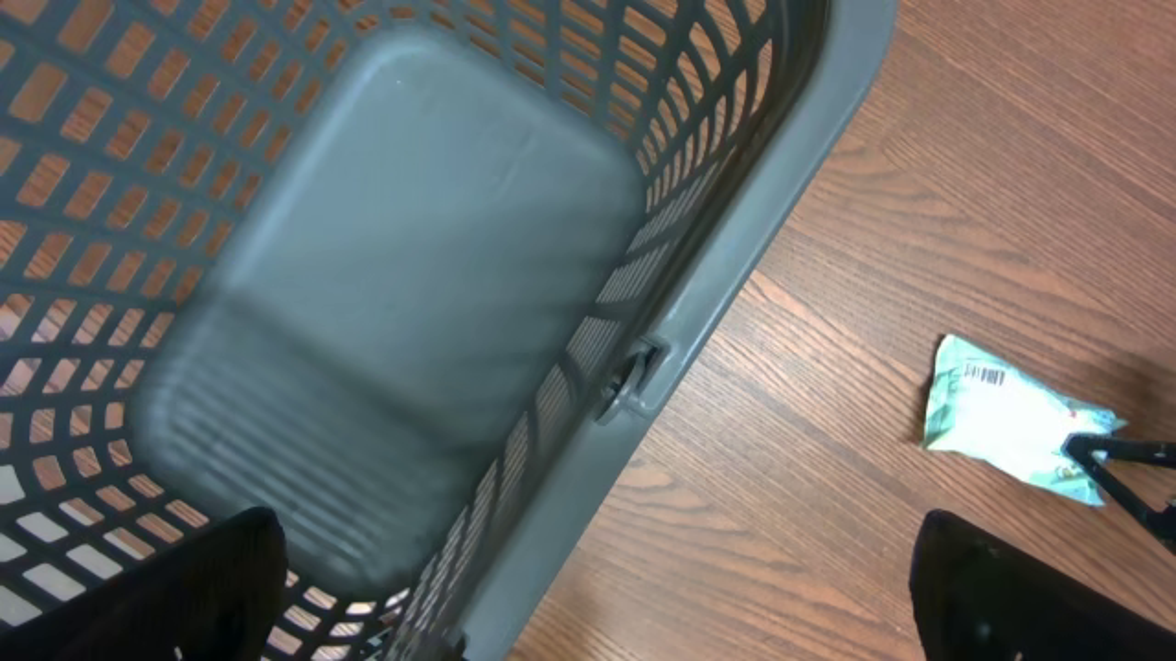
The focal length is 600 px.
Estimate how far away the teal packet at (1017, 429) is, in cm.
43.8
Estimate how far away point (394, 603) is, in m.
0.411
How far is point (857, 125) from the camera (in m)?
0.442
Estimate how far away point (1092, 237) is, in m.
0.440
